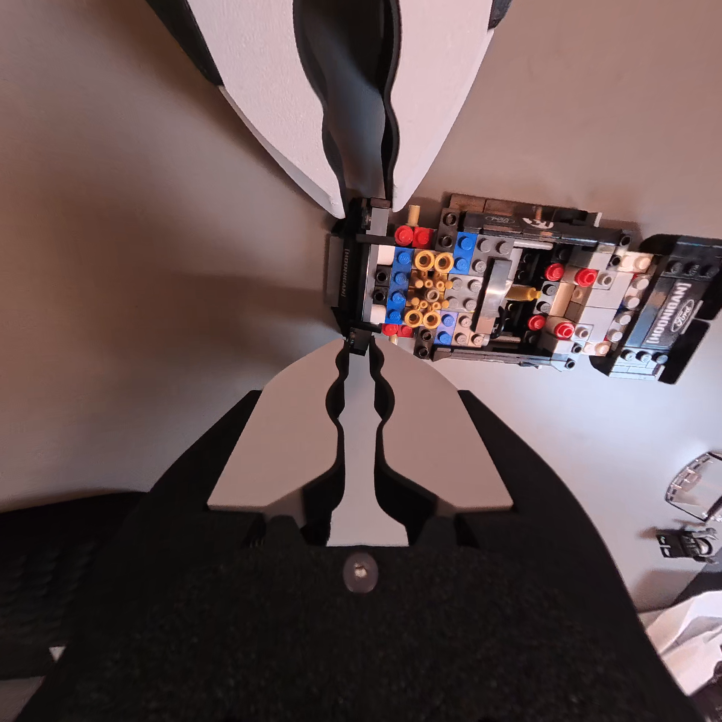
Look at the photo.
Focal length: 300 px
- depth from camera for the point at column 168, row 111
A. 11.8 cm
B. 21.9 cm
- A. 11.8 cm
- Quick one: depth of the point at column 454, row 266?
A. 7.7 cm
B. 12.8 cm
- B. 12.8 cm
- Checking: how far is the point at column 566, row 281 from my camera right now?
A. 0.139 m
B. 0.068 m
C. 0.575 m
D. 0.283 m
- A. 0.139 m
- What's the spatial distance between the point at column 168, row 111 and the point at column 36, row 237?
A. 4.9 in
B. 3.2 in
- B. 3.2 in
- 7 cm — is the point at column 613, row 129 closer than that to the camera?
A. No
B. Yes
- A. No
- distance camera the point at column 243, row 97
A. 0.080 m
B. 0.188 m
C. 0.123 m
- A. 0.080 m
